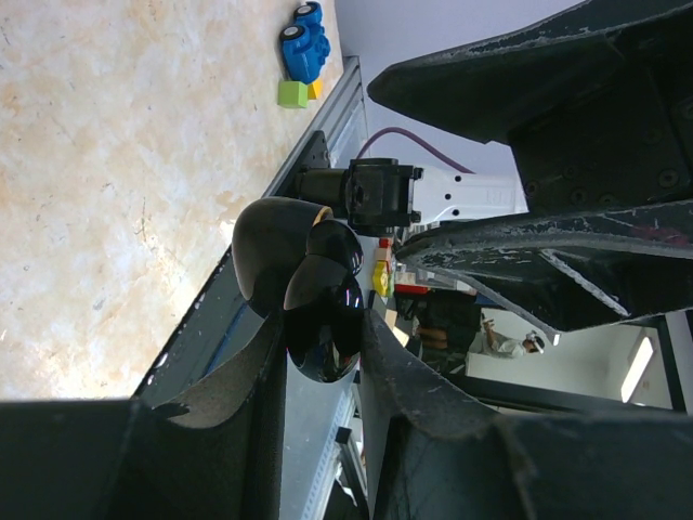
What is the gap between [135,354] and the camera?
340 millimetres

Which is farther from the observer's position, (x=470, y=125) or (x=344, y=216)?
(x=344, y=216)

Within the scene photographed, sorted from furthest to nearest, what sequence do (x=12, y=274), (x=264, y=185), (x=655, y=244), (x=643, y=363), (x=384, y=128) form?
(x=643, y=363)
(x=384, y=128)
(x=264, y=185)
(x=12, y=274)
(x=655, y=244)

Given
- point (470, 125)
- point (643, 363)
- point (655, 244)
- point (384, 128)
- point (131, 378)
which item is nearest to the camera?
point (655, 244)

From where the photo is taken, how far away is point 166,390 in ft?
1.231

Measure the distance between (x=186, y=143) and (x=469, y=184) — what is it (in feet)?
0.951

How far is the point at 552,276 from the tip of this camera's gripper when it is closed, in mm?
74

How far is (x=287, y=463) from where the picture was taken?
2.062 feet

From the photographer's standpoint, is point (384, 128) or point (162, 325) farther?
point (384, 128)

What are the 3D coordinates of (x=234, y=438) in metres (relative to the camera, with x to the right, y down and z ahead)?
(-0.014, 0.022, 0.058)

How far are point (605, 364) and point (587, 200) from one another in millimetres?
5188

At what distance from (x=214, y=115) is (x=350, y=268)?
1.062 feet

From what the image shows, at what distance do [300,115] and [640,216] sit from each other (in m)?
0.514

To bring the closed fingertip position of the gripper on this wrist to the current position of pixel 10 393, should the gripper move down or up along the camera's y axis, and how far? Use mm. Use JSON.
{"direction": "down", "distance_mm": 54}

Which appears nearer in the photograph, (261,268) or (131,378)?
(261,268)

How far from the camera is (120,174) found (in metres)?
0.309

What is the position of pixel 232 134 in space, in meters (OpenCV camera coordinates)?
(-0.109, -0.118, 0.438)

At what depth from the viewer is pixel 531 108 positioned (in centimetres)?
15.7

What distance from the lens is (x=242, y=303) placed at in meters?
0.479

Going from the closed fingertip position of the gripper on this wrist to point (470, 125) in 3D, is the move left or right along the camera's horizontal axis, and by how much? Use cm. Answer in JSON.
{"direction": "right", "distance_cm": 4.8}

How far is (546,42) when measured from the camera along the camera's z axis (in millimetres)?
129

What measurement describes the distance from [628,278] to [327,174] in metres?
0.433

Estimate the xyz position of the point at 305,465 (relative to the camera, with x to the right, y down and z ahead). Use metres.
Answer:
(-0.062, 0.309, 0.700)

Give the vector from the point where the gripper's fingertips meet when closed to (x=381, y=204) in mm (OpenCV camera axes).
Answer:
(44, -80, 360)

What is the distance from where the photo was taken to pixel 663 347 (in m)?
4.428

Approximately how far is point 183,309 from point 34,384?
0.463ft

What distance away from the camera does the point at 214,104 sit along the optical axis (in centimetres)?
40.5
